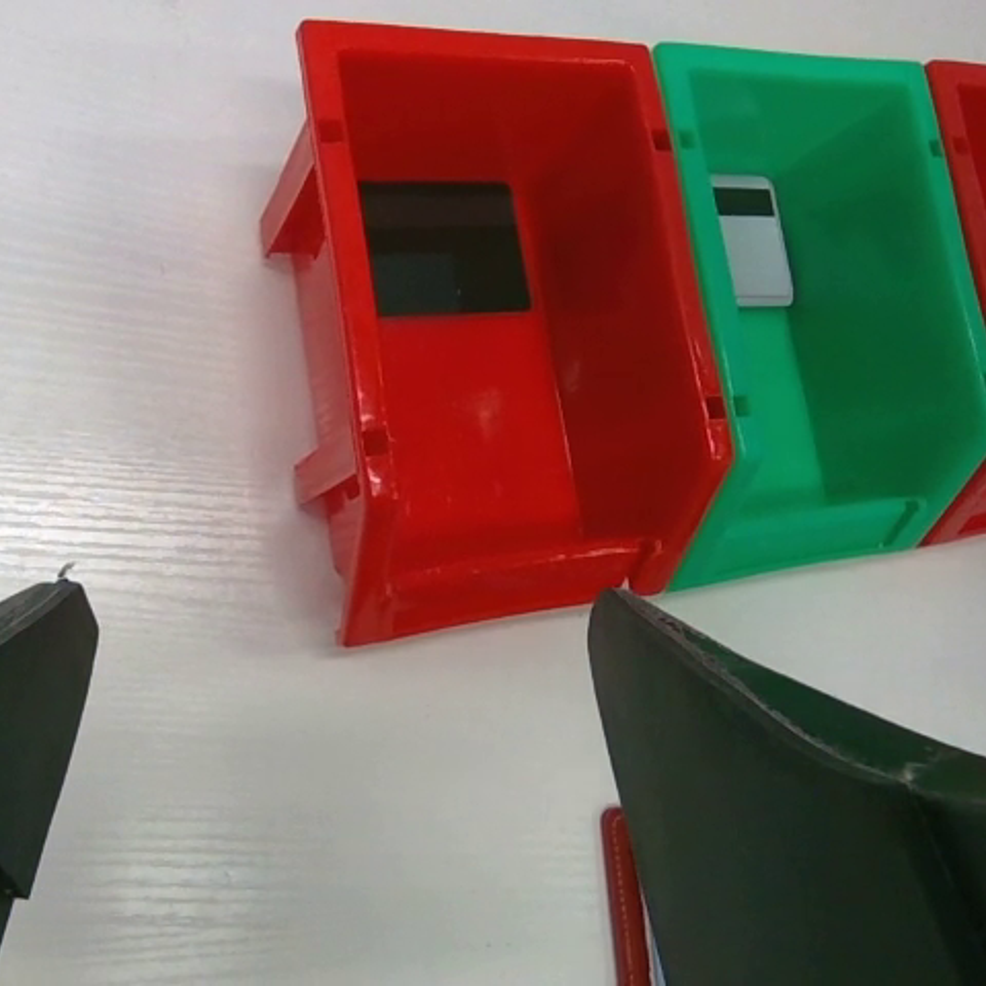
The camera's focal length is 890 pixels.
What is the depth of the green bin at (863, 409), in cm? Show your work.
Real size ≈ 18.3 cm
Edges: (824, 57), (839, 558)
Size in the image = √((839 - 824)² + (558 - 57)²) = 501 px
Depth = focal length × real size / size in the image = 890 × 18.3 / 501 = 32.5 cm
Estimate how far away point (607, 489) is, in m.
0.323
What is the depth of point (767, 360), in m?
0.381
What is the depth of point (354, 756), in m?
0.303
